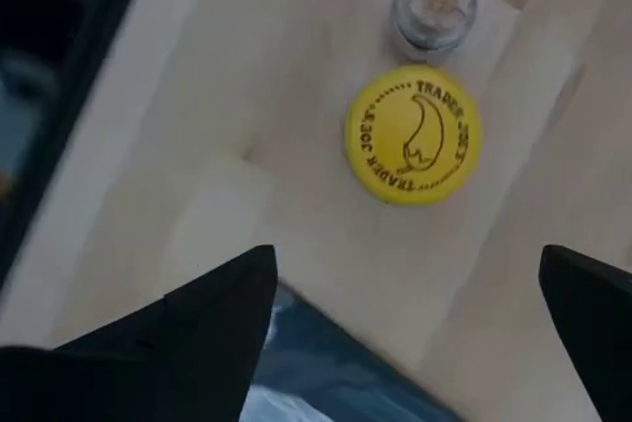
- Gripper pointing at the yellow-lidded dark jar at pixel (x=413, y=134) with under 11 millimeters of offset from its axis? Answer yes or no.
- No.
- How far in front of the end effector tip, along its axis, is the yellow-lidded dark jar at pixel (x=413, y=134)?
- I'd say 0.048 meters.
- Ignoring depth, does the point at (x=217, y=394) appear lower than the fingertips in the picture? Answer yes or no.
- Yes.
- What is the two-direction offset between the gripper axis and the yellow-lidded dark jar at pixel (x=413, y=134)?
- Move the gripper 0.005 meters right and 0.023 meters up.
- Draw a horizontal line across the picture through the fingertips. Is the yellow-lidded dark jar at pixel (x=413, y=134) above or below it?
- The yellow-lidded dark jar at pixel (x=413, y=134) appears above the fingertips in the picture.
